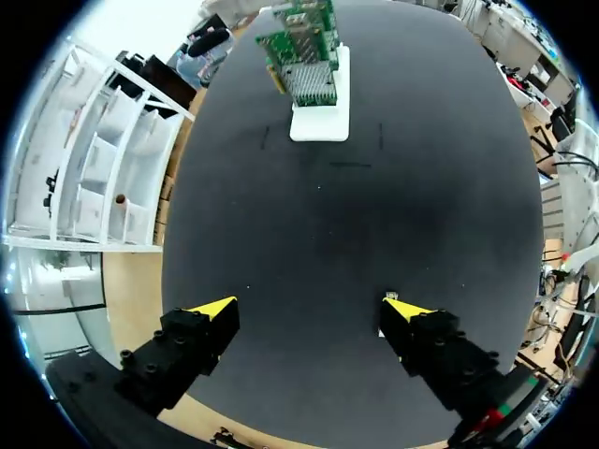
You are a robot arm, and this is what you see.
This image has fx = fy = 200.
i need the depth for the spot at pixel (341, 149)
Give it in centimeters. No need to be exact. 24
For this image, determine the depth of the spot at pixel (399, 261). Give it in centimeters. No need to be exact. 21
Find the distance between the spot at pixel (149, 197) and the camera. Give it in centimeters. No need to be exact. 110
